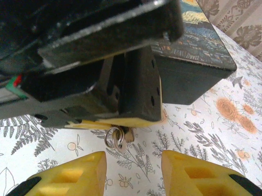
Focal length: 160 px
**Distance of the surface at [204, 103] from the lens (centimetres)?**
26.6 centimetres or so.

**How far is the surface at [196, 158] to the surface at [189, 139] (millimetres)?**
Just about 150 millimetres.

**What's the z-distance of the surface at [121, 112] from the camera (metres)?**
The surface at [121, 112] sits about 0.069 metres away.

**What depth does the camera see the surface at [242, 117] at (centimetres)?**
I'd estimate 27.9 centimetres.

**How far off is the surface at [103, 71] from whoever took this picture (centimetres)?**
The camera is 5.8 centimetres from the surface at [103, 71].

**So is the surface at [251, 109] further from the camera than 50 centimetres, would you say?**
nope

